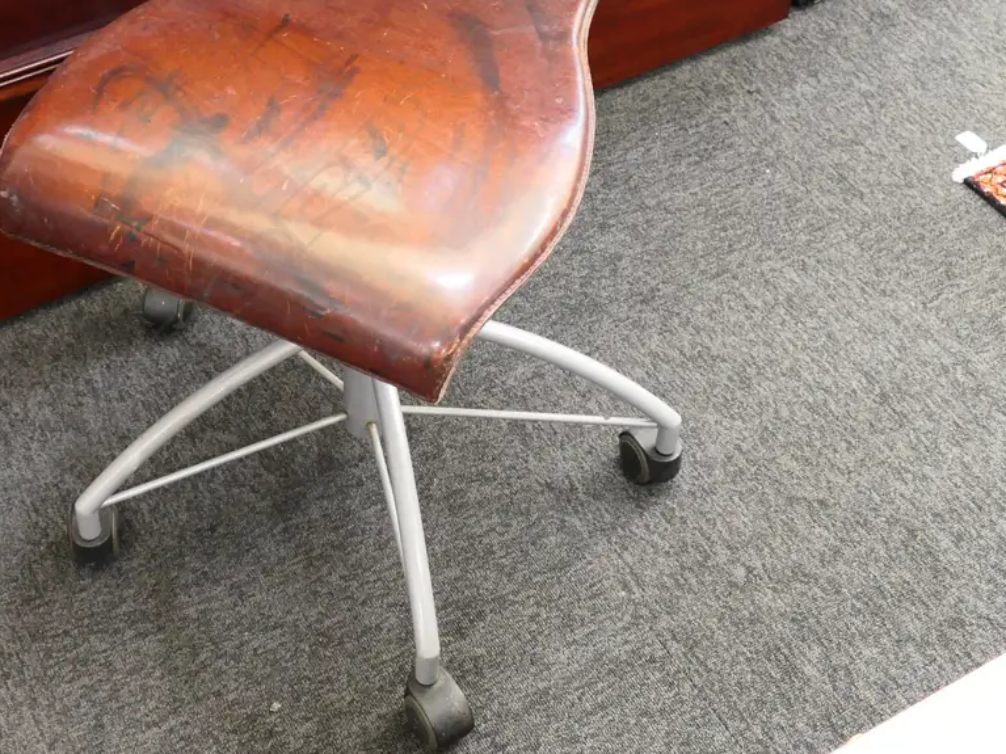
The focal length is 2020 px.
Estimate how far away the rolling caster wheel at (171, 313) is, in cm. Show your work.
Opposite edges: (140, 311), (194, 311)
Actual size ≈ 5.4 cm
Apparent size = 194 - 140 = 54 px
Distance from the camera = focal length × actual size / apparent size = 2020 × 5.4 / 54 = 202.0 cm
